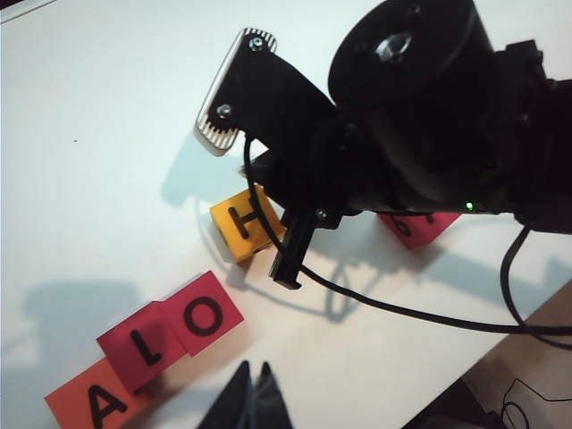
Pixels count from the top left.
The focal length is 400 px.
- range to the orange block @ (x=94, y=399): 310 millimeters
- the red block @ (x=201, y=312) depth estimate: 336 millimeters
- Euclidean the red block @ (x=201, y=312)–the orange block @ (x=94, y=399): 100 millimeters
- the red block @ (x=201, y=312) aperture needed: 50 millimeters
